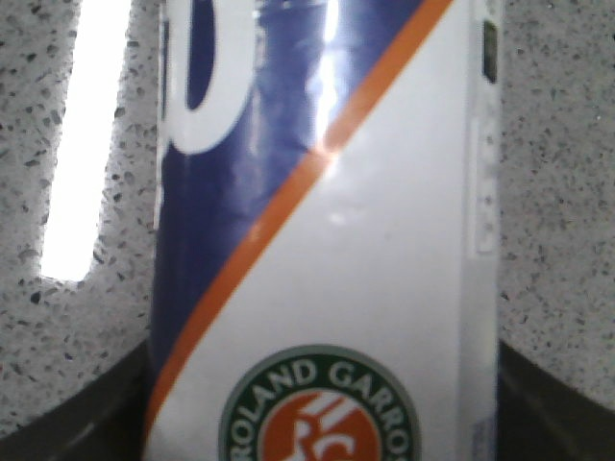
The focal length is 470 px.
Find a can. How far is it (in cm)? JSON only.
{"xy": [327, 241], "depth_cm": 6.1}
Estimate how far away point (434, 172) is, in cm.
6.4
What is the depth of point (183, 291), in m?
0.066
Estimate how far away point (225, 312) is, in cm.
6.3
